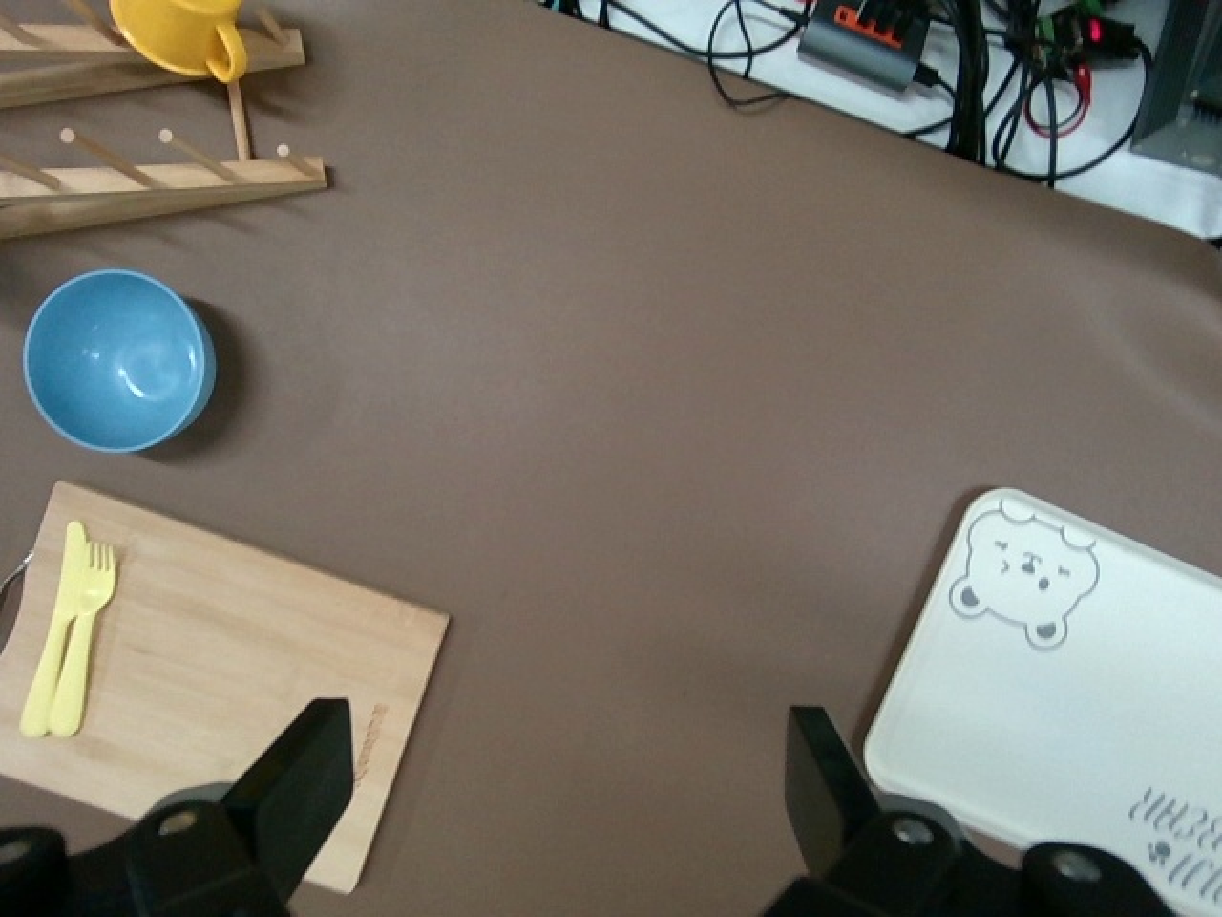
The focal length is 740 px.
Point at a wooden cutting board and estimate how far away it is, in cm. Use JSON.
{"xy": [212, 660], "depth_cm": 58.8}
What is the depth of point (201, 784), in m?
0.588
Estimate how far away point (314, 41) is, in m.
0.593
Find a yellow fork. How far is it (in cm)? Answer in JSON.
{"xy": [79, 661], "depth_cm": 58.2}
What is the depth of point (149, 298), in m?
0.560
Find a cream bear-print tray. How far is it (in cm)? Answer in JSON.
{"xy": [1089, 707], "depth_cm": 60.5}
